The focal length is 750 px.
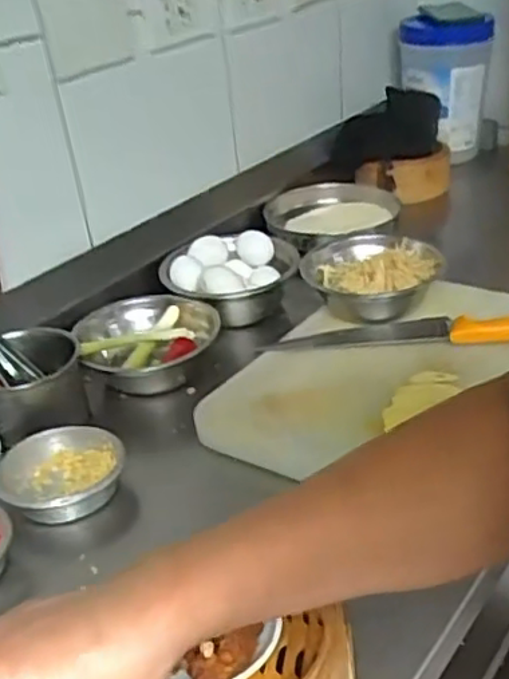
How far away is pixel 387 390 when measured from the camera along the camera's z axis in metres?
0.773

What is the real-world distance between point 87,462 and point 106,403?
4.43 inches

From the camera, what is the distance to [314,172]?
1.309 metres

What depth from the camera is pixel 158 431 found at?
0.811 metres

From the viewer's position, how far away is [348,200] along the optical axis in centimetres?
126.1

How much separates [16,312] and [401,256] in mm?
456

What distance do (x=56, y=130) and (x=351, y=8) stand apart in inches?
25.22

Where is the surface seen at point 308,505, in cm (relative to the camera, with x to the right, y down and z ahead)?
(2.6, 8.1, 35.6)

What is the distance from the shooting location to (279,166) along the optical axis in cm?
127.7

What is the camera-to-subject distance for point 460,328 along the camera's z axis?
831 mm

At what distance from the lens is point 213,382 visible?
87.5 cm

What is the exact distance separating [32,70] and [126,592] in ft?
2.232

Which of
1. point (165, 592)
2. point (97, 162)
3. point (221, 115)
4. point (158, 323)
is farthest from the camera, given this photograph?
point (221, 115)

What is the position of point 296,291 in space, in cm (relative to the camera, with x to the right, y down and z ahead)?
(6.2, -6.5, 109.7)

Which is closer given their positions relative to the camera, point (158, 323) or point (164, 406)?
point (164, 406)

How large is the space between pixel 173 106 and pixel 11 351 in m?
0.467

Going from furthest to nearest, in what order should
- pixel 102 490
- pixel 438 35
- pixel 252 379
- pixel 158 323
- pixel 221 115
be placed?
pixel 438 35 → pixel 221 115 → pixel 158 323 → pixel 252 379 → pixel 102 490

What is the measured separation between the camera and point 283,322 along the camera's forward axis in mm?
1013

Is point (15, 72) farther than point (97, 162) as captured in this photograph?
No

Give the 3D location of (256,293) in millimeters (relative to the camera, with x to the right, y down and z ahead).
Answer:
(4, -51, 932)

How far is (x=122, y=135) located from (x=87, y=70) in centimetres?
16.2

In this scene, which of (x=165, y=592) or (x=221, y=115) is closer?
(x=165, y=592)

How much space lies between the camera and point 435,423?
38.2cm
